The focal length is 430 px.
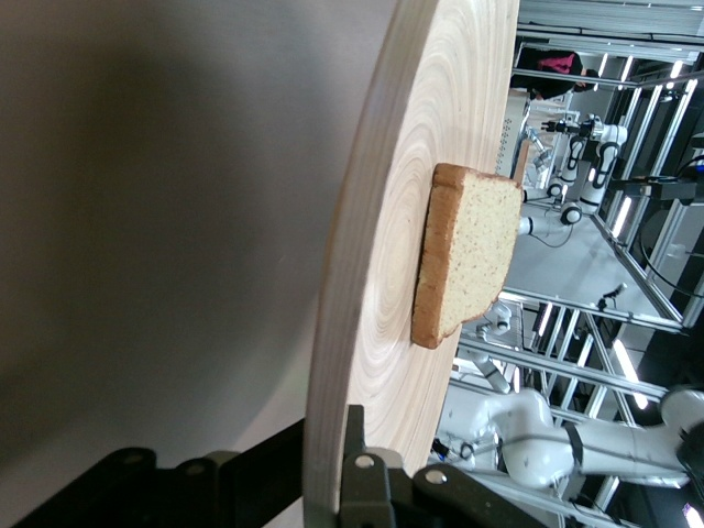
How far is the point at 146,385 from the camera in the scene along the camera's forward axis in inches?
8.07

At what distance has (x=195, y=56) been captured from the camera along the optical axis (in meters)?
0.192

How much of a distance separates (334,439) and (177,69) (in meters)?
0.167

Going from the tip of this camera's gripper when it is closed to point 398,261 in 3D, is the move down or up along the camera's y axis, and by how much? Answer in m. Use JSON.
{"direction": "up", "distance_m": 0.066}

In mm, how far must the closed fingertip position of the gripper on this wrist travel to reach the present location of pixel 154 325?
100

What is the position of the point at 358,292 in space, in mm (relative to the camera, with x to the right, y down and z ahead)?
(1, 6, 105)

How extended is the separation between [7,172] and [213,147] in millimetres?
102

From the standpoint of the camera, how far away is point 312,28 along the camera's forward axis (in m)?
0.290

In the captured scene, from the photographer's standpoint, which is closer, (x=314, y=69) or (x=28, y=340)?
(x=28, y=340)

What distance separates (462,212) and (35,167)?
0.187 metres

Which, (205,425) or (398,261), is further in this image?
(205,425)

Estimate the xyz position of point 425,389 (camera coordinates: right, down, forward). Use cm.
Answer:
(4.9, 8.5, 29.8)

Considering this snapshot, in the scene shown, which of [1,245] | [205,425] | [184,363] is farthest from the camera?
[205,425]

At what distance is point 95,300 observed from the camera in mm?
166

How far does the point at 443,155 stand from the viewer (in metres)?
0.228

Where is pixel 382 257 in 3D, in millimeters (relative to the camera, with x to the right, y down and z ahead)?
(12, -5, 187)

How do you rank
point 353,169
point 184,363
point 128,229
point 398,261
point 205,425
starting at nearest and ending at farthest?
point 353,169 < point 128,229 < point 398,261 < point 184,363 < point 205,425

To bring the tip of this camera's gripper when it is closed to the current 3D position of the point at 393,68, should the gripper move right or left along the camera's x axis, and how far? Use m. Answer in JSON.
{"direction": "right", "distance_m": 0.020}

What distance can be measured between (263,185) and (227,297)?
7.6 cm

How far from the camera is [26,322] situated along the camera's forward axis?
0.142 m

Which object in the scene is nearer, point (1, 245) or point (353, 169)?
point (353, 169)

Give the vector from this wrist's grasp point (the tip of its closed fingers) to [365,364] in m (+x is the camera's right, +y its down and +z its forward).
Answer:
(0.015, -0.020, 0.025)

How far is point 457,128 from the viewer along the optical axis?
0.231 meters

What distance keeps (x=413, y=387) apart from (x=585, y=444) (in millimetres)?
847

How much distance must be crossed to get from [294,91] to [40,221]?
19.1 cm

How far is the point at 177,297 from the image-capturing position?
8.43 inches

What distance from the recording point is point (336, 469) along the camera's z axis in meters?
0.104
